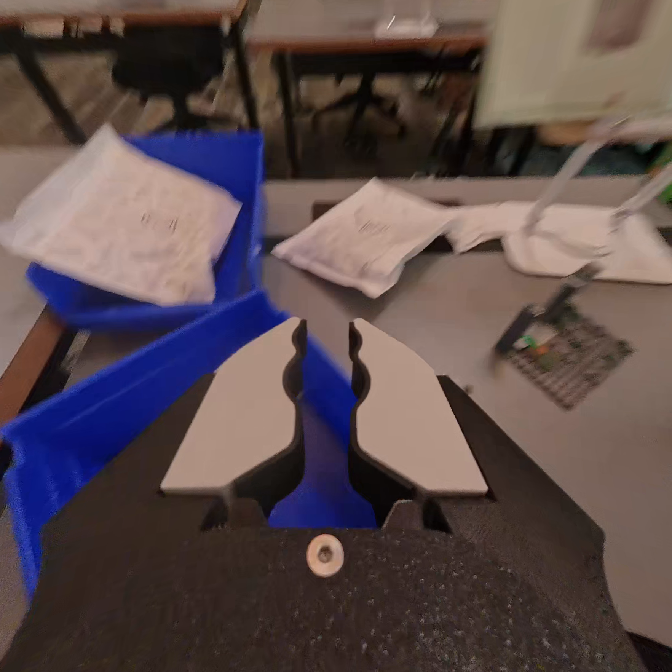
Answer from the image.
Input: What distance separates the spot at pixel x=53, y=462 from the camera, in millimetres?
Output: 220 millimetres
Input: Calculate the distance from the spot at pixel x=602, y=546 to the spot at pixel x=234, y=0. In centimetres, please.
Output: 181.8 centimetres
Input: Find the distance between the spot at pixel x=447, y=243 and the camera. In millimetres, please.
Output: 474 millimetres
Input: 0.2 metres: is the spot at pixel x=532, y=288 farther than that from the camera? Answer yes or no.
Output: yes
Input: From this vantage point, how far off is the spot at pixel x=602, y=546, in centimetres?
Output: 24.6 centimetres
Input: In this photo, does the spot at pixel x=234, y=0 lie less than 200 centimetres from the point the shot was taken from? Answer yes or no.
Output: yes
